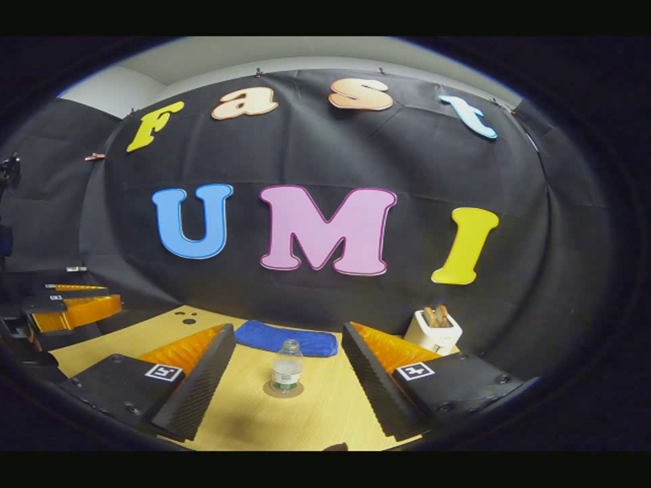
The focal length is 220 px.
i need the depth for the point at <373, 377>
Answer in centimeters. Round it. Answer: 9 cm
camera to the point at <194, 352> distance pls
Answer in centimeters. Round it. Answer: 9 cm
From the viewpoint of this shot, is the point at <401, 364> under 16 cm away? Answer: Yes
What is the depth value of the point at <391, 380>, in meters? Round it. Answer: 0.08 m
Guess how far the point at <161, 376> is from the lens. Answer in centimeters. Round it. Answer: 5 cm
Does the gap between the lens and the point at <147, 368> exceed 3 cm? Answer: Yes
